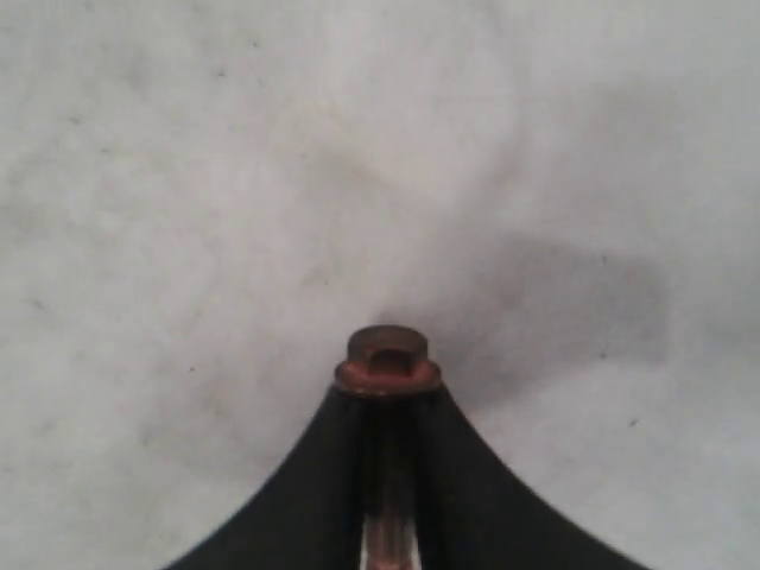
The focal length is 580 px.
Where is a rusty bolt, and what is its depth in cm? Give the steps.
Pixel: (386, 362)
Edge pixels: (344, 361), (430, 361)
Apparent span = 430 - 344 = 86 px
Real span ≈ 1.7 cm
Distance = focal length * real span / apparent span = 580 * 1.7 / 86 = 11.5 cm
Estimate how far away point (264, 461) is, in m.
0.122
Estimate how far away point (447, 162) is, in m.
0.117
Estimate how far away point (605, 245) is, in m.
0.122
